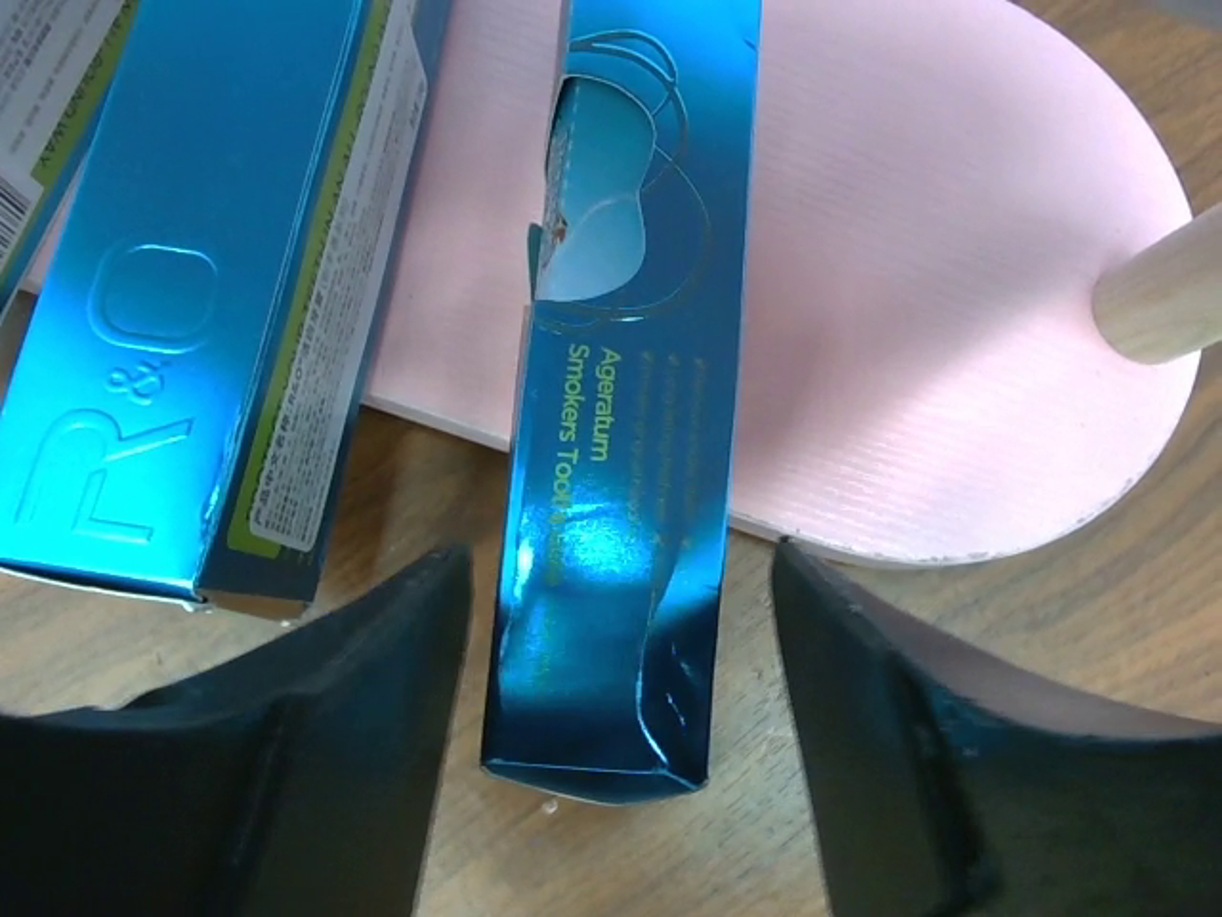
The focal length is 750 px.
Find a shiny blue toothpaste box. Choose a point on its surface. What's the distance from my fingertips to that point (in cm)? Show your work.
Where the fingertips would meet: pixel (619, 560), depth ~ 14.9 cm
Shiny blue toothpaste box: pixel (604, 640), depth ~ 12.5 cm
Ahead = object depth - fingertip depth = 12.5 - 14.9 = -2.4 cm
Right of the fingertips ~ -0.2 cm
Down from the fingertips ~ 1.0 cm
Total distance = sqrt(ahead**2 + right**2 + down**2) = sqrt((-2.4)**2 + (-0.2)**2 + 1.0**2) = 2.6 cm
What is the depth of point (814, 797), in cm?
12.0
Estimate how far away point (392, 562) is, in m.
0.200
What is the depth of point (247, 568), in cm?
13.2
